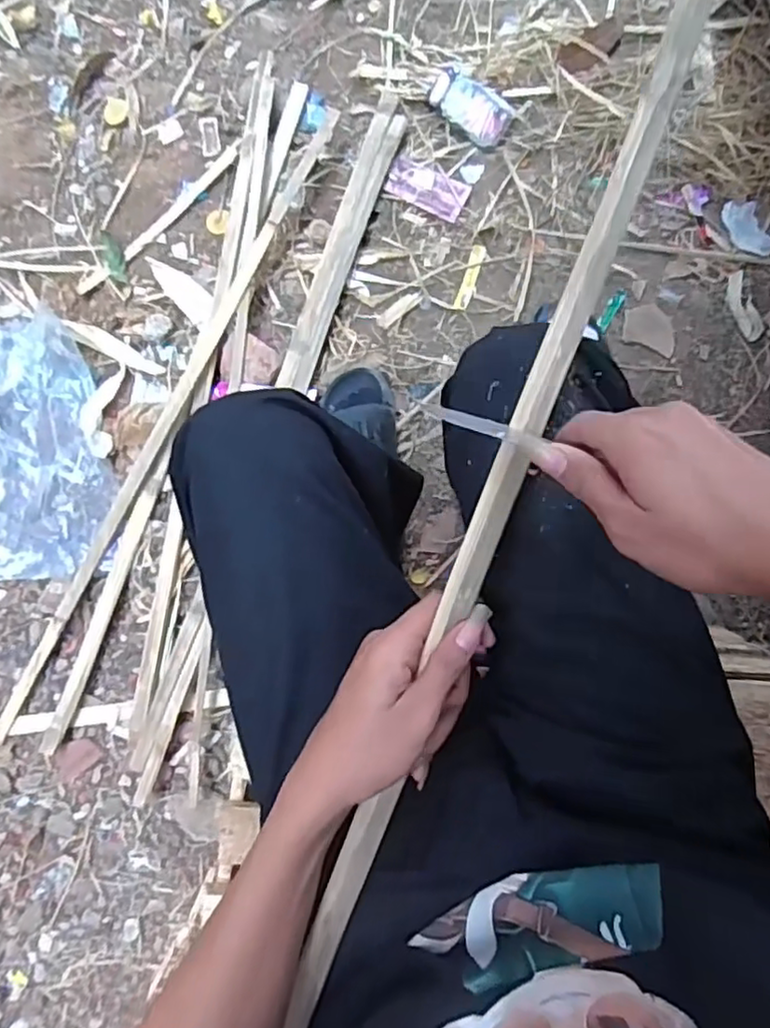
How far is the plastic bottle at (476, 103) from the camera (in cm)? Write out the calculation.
Edge pixels: (433, 83), (505, 131)
Actual size: about 12.1 cm
Size in pixels = sqrt((505 - 433)^2 + (131 - 83)^2) = 87 px
Focal length: about 640 px
Depth = focal length * actual size / size in pixels = 640 * 12.1 / 87 = 89.0 cm
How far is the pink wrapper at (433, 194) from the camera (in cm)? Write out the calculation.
Edge pixels: (390, 169), (464, 206)
Actual size: about 11.7 cm
Size in pixels = sqrt((464 - 390)^2 + (206 - 169)^2) = 83 px
Depth = focal length * actual size / size in pixels = 640 * 11.7 / 83 = 90.2 cm
